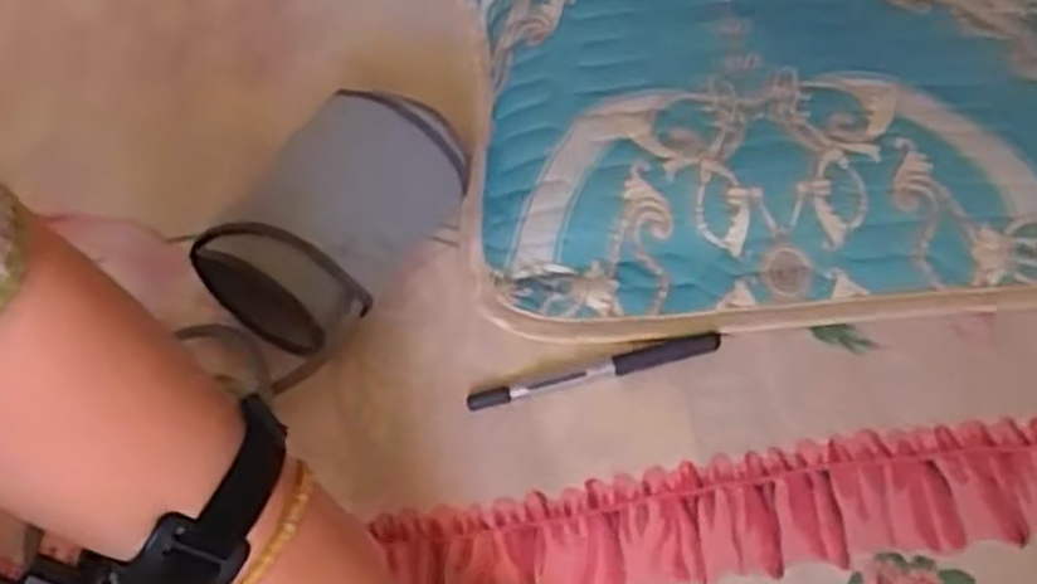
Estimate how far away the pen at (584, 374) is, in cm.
52.4
